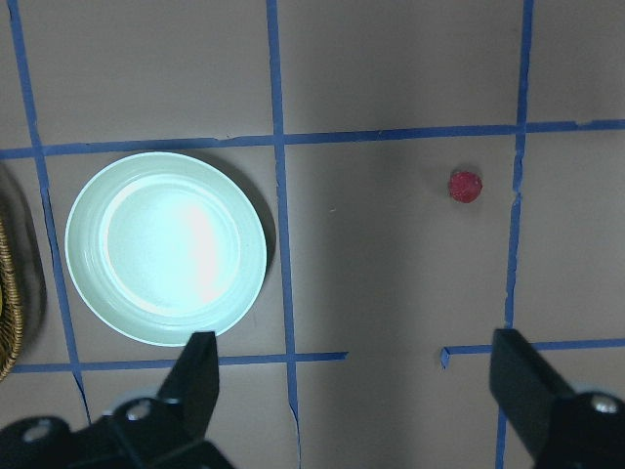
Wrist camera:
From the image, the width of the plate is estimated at 0.20m.
